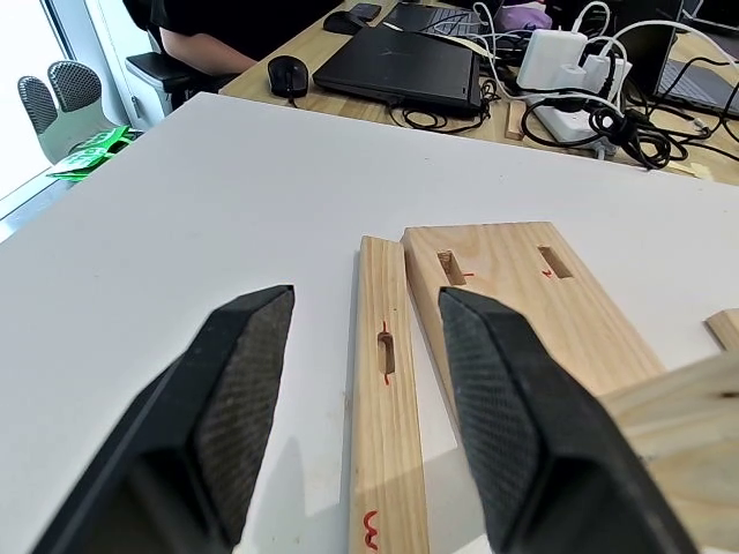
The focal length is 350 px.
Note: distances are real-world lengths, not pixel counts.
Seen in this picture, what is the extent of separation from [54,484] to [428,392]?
0.20 meters

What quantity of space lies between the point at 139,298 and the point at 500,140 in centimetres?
47.5

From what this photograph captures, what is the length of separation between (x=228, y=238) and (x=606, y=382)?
0.30m

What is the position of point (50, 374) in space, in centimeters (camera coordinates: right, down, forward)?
(-19.1, 5.4, 21.1)

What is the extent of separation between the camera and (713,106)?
63.8 centimetres

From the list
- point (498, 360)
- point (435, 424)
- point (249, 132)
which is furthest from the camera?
point (249, 132)

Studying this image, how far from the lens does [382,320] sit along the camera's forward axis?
0.23 meters

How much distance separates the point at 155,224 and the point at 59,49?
1535mm

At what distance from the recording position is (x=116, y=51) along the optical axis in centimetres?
128.5

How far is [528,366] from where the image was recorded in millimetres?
61

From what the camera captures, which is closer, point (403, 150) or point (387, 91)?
point (403, 150)

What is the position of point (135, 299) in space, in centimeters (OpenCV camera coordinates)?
(-16.6, 1.0, 25.3)

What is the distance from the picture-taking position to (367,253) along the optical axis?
27.3 centimetres

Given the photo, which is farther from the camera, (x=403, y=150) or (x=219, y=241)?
(x=403, y=150)

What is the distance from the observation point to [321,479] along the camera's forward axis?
0.19 meters

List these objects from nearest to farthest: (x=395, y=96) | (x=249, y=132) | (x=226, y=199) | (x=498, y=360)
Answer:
(x=498, y=360) < (x=226, y=199) < (x=249, y=132) < (x=395, y=96)

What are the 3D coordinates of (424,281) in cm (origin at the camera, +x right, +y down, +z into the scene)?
(4.2, -0.4, 25.9)

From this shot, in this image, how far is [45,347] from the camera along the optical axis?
222 mm

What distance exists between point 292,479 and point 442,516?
3.15 inches

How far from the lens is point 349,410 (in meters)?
0.21

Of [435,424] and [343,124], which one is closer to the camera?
[435,424]

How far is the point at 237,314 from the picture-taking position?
74 mm

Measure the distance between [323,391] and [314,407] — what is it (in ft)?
0.04
